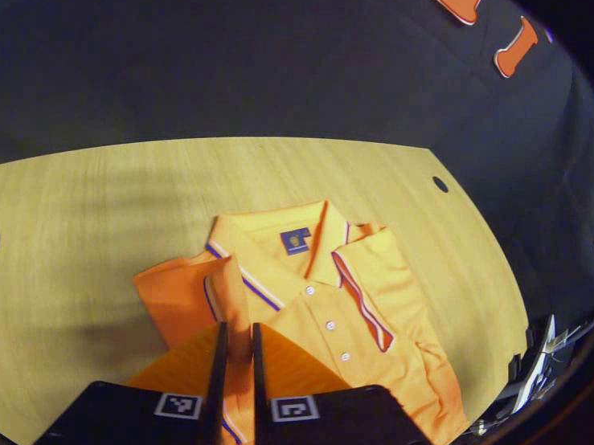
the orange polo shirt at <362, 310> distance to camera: 279 millimetres
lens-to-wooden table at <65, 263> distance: 179 millimetres
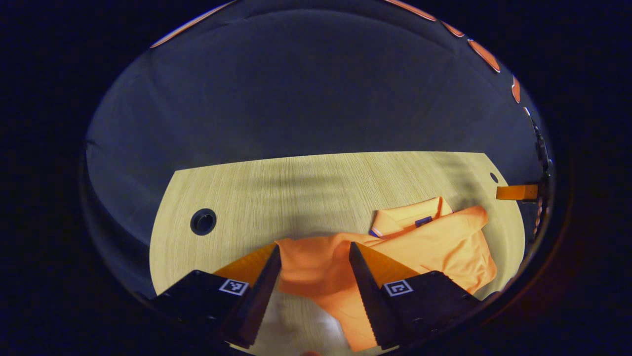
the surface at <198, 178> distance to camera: 291 millimetres
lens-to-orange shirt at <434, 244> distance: 184 millimetres
